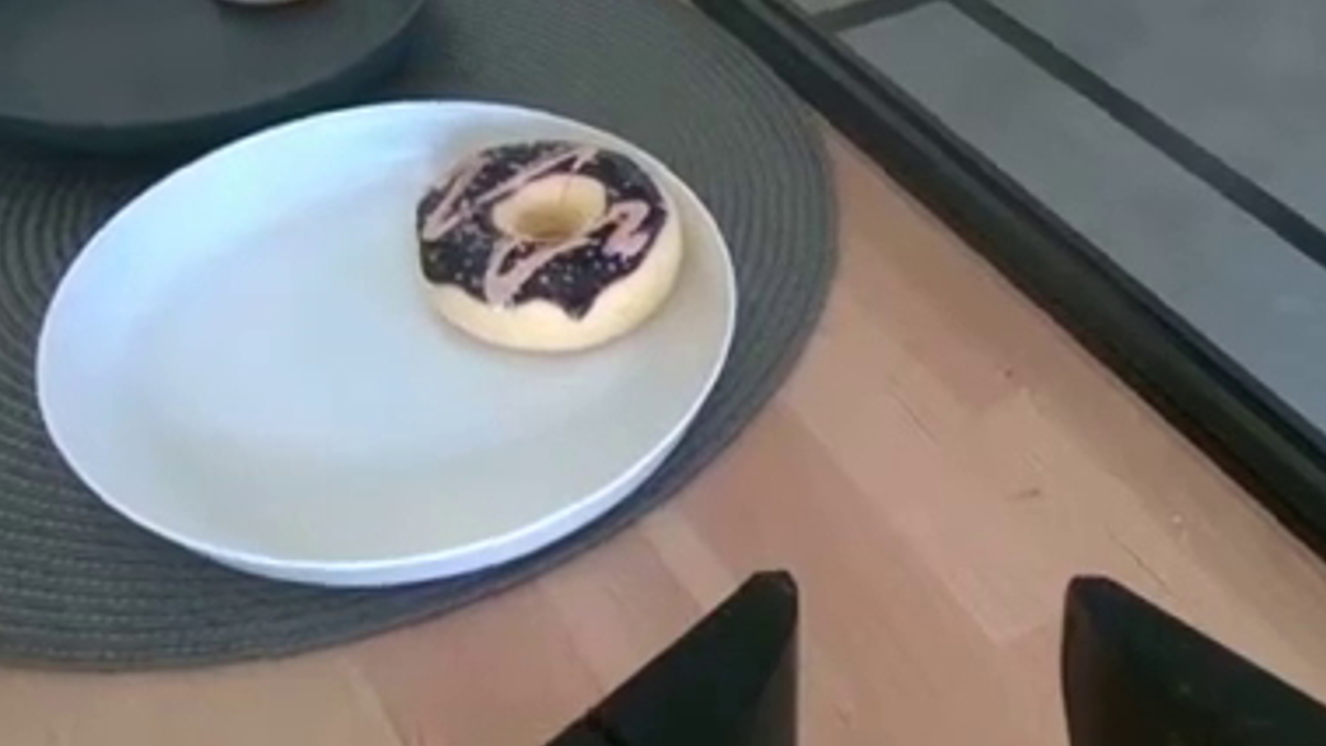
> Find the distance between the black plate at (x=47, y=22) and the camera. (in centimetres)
around 43.6 centimetres
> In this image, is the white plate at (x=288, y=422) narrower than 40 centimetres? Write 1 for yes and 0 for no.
1
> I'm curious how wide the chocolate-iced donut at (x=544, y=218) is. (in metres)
around 0.077 metres
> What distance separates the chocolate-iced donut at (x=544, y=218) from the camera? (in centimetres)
around 35.4 centimetres
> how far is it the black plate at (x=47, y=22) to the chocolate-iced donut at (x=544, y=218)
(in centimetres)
around 24.9 centimetres
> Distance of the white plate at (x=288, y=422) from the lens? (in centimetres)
around 32.4 centimetres
